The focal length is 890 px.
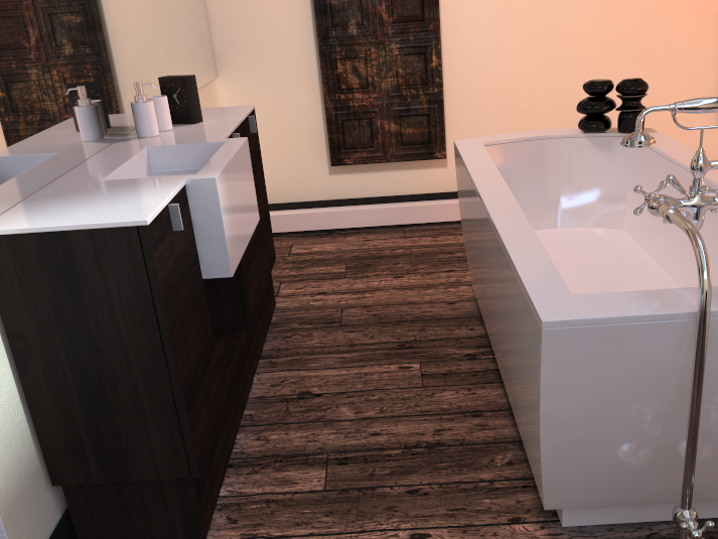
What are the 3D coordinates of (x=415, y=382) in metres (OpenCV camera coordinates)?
(0.19, 0.39, 3.05)

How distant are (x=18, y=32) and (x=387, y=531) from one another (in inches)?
60.8

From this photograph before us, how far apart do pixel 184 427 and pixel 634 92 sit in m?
2.30

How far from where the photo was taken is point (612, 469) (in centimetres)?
198

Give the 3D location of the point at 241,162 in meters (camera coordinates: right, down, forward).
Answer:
(-0.35, -0.31, 2.70)

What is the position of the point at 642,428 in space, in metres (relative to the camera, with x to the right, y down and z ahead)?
(0.61, 0.34, 1.88)

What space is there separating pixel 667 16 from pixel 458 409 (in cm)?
300

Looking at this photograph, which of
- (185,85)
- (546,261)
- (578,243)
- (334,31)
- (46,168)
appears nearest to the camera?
(546,261)

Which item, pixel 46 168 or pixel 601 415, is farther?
pixel 46 168

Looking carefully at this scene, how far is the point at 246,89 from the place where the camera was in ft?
16.4

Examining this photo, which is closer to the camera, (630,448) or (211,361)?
(630,448)

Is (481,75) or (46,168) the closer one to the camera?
(46,168)

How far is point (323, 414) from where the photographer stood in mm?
2866

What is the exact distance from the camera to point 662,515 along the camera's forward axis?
2.11m

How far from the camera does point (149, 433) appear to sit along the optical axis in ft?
6.88

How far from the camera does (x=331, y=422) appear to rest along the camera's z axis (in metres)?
2.81

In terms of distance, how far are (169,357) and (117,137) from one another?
1227 mm

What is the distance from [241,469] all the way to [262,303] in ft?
3.49

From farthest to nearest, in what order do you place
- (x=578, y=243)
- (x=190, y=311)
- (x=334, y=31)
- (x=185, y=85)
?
1. (x=334, y=31)
2. (x=578, y=243)
3. (x=185, y=85)
4. (x=190, y=311)

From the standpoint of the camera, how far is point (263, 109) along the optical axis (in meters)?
5.03

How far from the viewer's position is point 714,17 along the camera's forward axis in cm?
483

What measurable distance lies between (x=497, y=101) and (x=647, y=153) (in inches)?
68.0

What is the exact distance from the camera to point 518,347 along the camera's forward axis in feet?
6.96
